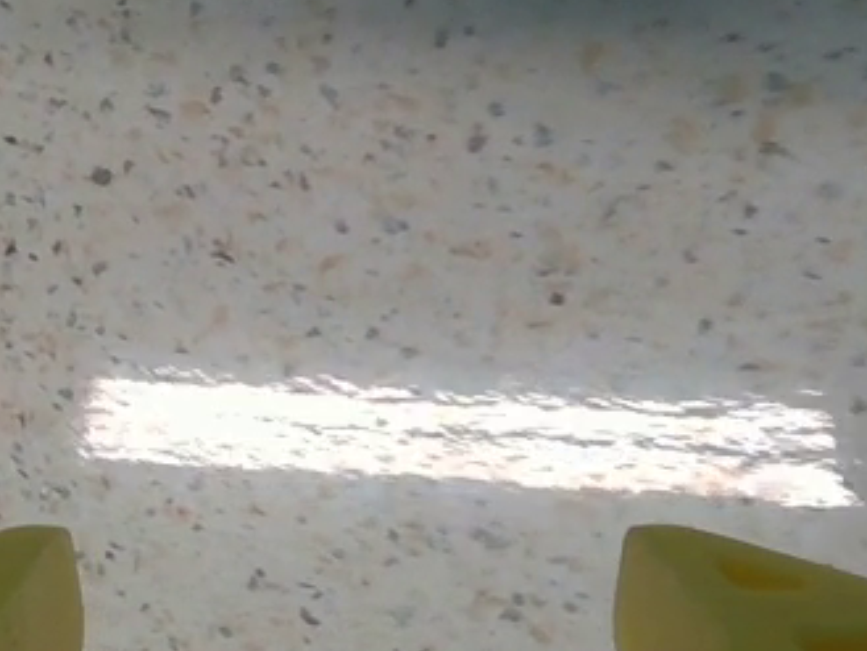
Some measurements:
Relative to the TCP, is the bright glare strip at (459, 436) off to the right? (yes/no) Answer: Yes
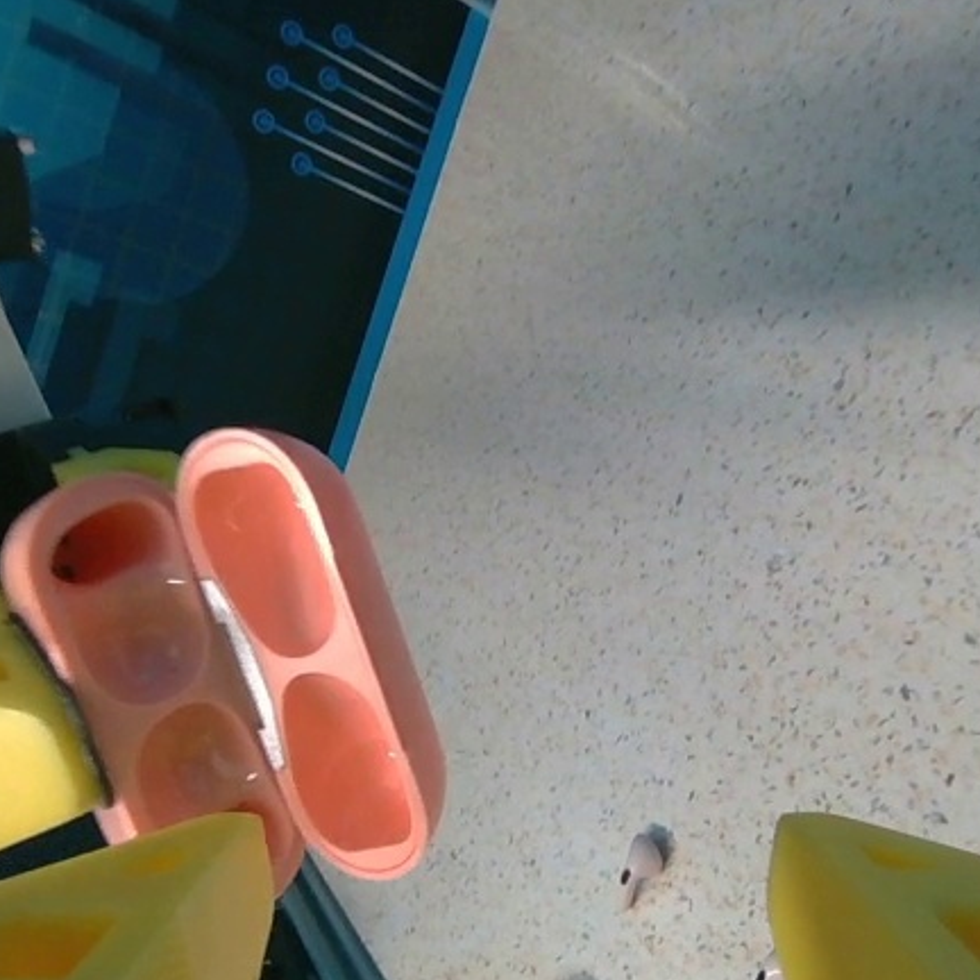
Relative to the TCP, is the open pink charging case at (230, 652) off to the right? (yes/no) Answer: No
